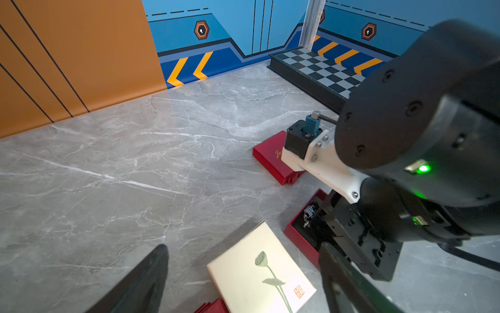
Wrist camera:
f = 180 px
lateral correction for the red box located at 268,150 - right
distance from camera to the red box located at 268,150 - 33.7 cm
